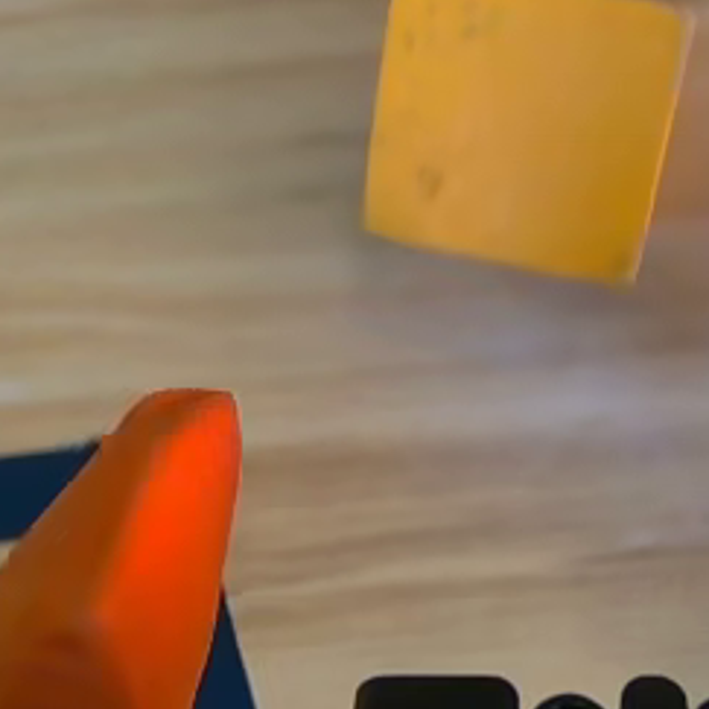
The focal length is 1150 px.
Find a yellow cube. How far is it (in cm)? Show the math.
Pixel: (526, 106)
Opposite edges: (379, 92), (662, 149)
Apparent span = sqrt((662 - 379)^2 + (149 - 92)^2) = 289 px
Physical span ≈ 3.9 cm
Distance = focal length * physical span / apparent span = 1150 * 3.9 / 289 = 15.5 cm
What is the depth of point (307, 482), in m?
0.223
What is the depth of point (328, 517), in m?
0.225
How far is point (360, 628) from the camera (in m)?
0.233
